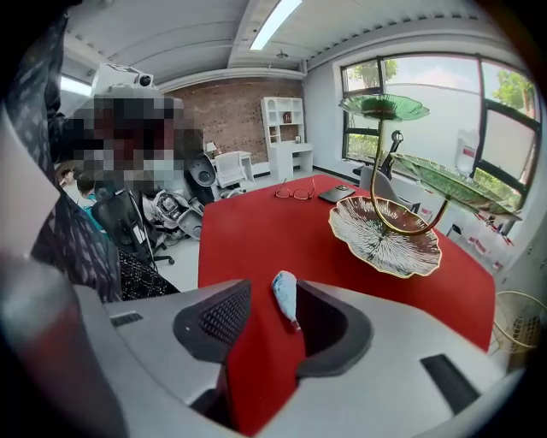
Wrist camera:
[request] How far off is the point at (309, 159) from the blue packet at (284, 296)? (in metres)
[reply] 3.64
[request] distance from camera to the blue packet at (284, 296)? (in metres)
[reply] 0.16
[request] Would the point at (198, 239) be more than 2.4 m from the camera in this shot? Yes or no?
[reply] No.
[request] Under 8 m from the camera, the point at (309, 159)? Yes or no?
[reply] Yes.
